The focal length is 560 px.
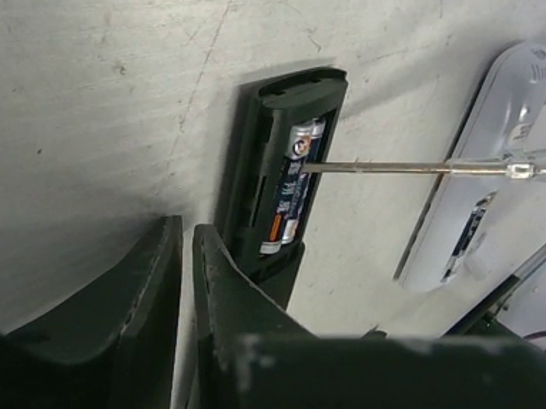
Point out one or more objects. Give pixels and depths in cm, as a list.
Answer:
- black remote [253, 177]: 14.8 cm

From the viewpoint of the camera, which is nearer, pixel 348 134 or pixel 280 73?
pixel 280 73

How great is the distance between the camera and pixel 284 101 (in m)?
0.141

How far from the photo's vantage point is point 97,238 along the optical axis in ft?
0.430

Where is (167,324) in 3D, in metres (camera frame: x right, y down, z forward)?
(-0.025, 0.028, 0.131)

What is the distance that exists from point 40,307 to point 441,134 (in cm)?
19.2

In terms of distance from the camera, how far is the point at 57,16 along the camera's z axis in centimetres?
9.2

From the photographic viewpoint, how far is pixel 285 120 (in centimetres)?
14.2

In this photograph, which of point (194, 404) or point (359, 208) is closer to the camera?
point (194, 404)

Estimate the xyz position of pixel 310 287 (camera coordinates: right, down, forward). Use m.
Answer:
(0.015, 0.035, 0.245)

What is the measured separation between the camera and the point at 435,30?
0.201 metres

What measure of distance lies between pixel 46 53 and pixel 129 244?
0.059 metres

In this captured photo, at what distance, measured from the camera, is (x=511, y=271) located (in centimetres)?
62.9

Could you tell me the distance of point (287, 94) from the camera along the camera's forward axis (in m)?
0.144

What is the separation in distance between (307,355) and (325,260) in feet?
0.683

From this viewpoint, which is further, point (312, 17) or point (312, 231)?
point (312, 231)

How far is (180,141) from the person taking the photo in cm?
13.4

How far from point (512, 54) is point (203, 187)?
6.67 inches
